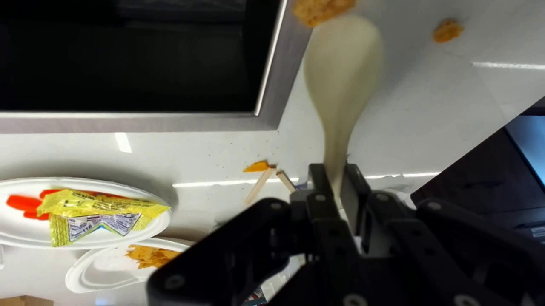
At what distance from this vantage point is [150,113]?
0.180 metres

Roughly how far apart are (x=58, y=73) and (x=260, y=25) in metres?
0.101

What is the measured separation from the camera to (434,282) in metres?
0.075

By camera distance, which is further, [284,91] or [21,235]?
[21,235]

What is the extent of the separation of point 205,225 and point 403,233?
29.0 centimetres

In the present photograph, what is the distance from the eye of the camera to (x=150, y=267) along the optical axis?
0.452m

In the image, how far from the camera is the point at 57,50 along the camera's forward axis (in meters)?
0.142

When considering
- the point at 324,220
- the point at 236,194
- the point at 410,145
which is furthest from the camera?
the point at 236,194

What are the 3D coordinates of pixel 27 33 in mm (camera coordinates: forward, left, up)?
(133, 105, 51)

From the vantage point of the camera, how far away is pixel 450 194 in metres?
1.506

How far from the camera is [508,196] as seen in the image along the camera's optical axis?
1557 millimetres

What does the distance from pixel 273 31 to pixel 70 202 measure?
0.623 ft

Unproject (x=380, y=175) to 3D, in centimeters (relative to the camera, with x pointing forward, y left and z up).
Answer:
(31.5, -10.6, -2.1)

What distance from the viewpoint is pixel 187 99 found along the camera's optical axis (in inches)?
7.01

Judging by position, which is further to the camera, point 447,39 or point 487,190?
point 487,190

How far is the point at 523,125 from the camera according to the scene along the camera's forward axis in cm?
185.9

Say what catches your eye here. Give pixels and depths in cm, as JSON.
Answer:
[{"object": "plastic spoon", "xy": [347, 72], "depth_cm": 15.4}]

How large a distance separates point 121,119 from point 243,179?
0.121 meters
